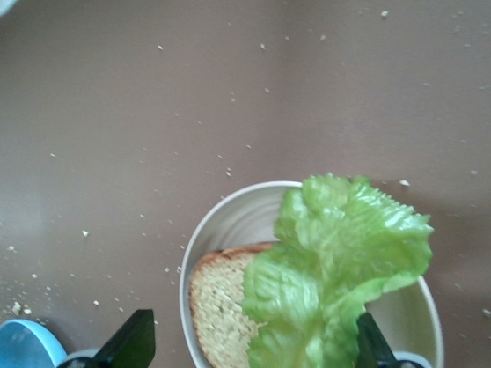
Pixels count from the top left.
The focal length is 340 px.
Prompt: How far am I from the lettuce leaf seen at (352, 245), measured at the fingertips, in centimeters? Return JSON.
Response: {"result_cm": 5.9}

